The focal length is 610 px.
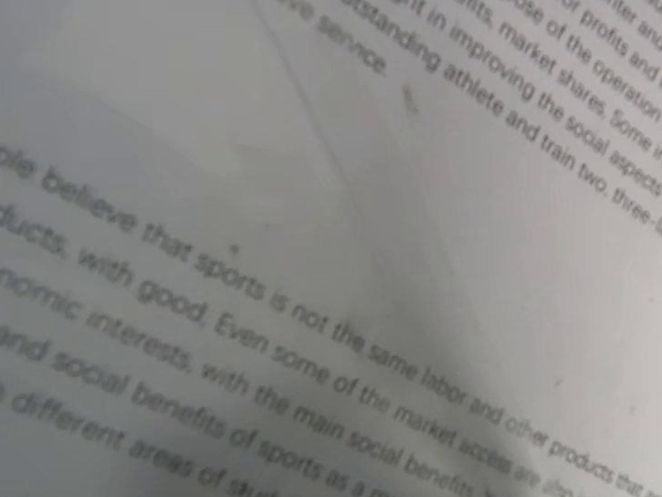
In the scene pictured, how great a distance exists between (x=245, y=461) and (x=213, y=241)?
3.1 centimetres

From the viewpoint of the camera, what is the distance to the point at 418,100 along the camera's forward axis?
99 mm

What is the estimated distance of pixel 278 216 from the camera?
3.75 inches

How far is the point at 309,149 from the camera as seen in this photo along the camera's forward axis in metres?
0.096

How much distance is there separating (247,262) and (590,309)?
0.192 ft

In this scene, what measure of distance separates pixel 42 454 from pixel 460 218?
6.7 cm

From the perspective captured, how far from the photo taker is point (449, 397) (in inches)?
3.88

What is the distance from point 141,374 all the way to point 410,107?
54 millimetres

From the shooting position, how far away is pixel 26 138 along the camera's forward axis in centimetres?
9.1

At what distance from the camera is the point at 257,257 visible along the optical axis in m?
0.095

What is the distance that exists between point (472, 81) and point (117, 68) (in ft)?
0.169

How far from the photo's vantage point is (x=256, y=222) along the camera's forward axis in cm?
9.5

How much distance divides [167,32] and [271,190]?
0.024 metres

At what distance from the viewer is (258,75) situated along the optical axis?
95 millimetres

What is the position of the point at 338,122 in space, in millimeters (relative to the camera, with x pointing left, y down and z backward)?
(-2, -18, -97)

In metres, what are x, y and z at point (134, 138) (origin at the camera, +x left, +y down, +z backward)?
(0.025, -0.014, -0.093)

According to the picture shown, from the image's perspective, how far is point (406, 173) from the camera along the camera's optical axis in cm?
9.8

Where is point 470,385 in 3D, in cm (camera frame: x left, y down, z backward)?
(-2.4, 2.2, -9.9)
